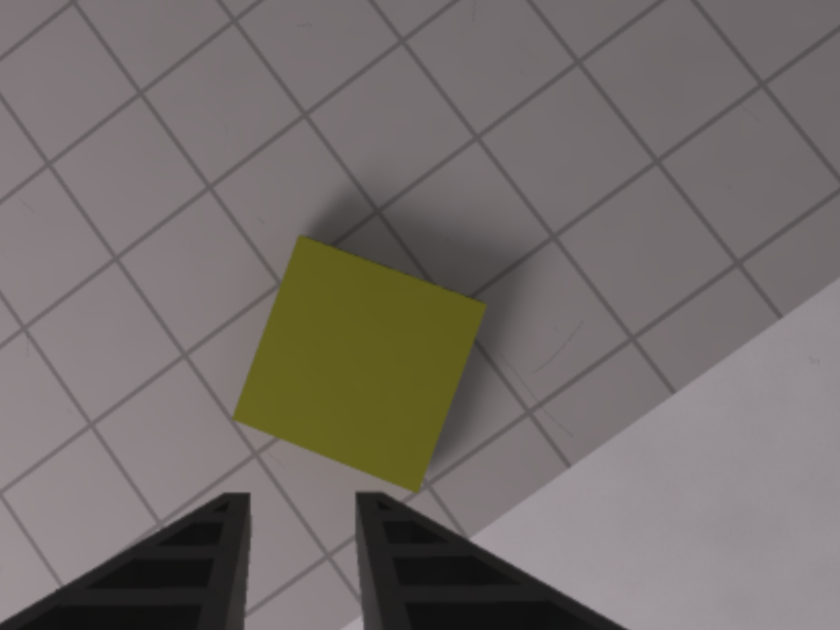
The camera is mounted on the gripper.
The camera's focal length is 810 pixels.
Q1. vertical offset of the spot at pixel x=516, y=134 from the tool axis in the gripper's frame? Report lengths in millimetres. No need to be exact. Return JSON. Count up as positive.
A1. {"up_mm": 61}

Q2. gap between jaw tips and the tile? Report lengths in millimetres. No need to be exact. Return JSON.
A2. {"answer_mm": 96}

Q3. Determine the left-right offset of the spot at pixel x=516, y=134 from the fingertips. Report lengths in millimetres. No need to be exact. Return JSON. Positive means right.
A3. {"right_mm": 66}

